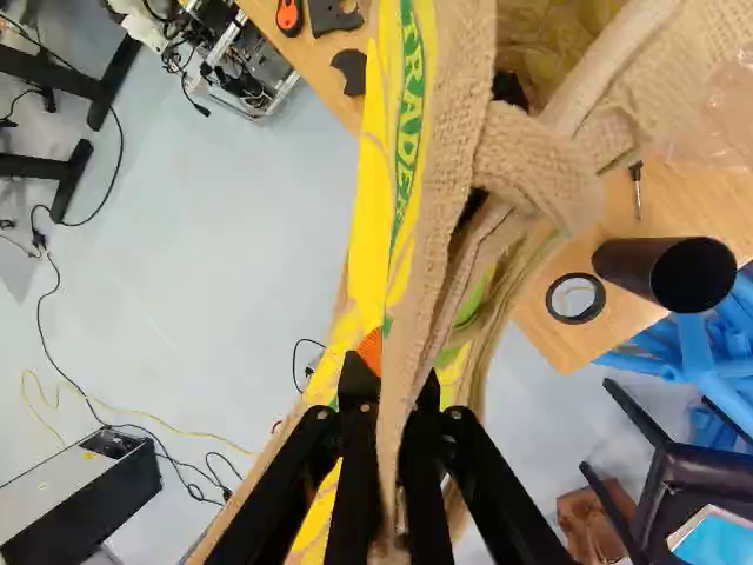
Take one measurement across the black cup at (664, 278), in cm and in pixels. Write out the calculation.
True size ≈ 8.2 cm
Edge pixels: (664, 238), (664, 306)
Apparent size = 306 − 238 = 68 px
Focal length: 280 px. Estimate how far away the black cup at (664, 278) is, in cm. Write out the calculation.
Depth = focal length × true size ÷ apparent size = 280 × 8.2 ÷ 68 = 33.8 cm
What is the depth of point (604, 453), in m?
1.269
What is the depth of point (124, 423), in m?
1.934
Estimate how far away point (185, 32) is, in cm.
82.9
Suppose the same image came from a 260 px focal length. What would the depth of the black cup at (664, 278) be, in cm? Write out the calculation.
Depth = focal length × true size ÷ apparent size = 260 × 8.2 ÷ 68 = 31.4 cm
